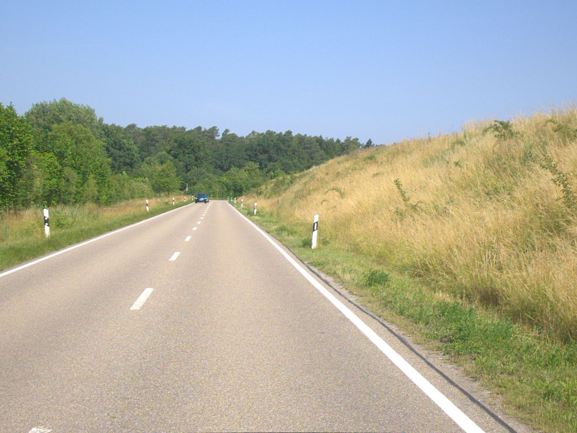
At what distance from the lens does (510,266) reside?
20.3 m

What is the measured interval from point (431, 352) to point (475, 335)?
521 mm

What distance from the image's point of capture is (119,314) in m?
15.5

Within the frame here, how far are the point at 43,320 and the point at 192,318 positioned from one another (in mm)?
1811

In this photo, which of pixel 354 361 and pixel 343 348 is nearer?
pixel 354 361

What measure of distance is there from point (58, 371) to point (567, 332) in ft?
21.4

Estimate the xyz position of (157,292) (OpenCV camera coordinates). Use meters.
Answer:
(-1.99, 1.14, 18.72)

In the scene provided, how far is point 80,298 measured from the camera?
1766 centimetres

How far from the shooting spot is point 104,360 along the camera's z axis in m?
11.3

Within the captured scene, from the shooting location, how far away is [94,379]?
10.1 meters

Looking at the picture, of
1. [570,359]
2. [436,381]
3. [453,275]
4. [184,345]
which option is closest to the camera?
[436,381]

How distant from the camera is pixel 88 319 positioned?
1473 centimetres

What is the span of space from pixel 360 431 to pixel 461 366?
3.58m

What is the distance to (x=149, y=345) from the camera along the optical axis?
492 inches

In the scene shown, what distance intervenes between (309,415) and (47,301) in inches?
360

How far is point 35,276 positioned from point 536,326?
9985mm

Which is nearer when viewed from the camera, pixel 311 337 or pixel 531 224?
pixel 311 337

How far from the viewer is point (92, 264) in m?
25.5

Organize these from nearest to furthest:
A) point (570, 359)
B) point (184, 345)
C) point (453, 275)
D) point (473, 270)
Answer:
point (570, 359)
point (184, 345)
point (473, 270)
point (453, 275)

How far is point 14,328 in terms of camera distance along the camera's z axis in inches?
543

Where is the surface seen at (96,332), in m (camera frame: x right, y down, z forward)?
(-2.08, 1.25, 13.36)

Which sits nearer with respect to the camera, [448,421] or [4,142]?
[448,421]

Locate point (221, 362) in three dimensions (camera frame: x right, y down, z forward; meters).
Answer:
(-0.61, 1.32, 11.26)
